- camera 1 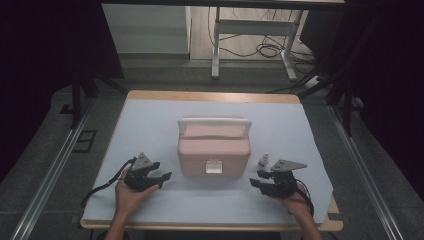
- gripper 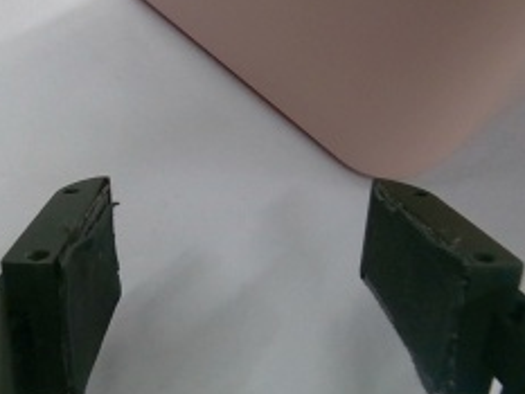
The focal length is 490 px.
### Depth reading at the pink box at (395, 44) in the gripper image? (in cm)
About 12.2 centimeters.

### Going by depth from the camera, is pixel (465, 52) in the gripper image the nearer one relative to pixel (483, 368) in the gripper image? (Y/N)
N.

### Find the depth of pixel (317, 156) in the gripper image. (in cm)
About 15.8 centimeters.

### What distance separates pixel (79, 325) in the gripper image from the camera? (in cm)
About 7.8 centimeters.

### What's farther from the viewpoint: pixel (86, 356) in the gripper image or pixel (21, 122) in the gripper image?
Pixel (21, 122) in the gripper image.

